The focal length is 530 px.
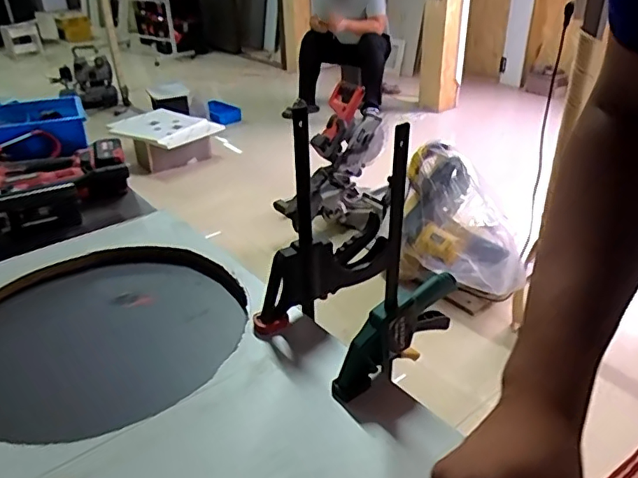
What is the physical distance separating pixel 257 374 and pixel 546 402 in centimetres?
30.8

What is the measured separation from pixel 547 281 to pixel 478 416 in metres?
1.16

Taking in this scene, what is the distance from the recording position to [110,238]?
0.80 m

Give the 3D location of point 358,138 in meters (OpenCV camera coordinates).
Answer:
(0.161, -0.409, 2.149)

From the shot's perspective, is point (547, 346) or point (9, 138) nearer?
point (547, 346)

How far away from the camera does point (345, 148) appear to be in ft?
7.00

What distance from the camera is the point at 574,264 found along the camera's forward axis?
36.9 centimetres

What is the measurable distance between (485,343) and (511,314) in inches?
5.74

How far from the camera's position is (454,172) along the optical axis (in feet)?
5.78

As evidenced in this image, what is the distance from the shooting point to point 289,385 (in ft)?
1.78

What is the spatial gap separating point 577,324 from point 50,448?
454 millimetres

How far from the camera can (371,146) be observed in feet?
7.16

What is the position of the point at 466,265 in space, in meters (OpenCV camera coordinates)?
(0.501, 0.089, 1.795)

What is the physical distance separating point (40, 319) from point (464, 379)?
1.25 meters

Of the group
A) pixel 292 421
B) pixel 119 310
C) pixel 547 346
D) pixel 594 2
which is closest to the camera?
pixel 547 346

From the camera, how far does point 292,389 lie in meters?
0.54

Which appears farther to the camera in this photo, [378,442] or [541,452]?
[378,442]

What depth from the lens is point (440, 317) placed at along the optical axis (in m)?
0.59

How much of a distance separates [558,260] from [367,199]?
190.4cm

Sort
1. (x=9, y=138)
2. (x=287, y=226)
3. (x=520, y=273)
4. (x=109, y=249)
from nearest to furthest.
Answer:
(x=109, y=249) → (x=9, y=138) → (x=520, y=273) → (x=287, y=226)

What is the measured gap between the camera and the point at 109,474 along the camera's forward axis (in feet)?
1.49

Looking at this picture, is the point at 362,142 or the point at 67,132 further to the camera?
the point at 362,142

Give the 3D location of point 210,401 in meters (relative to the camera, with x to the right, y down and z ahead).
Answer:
(-0.108, 0.162, 0.525)
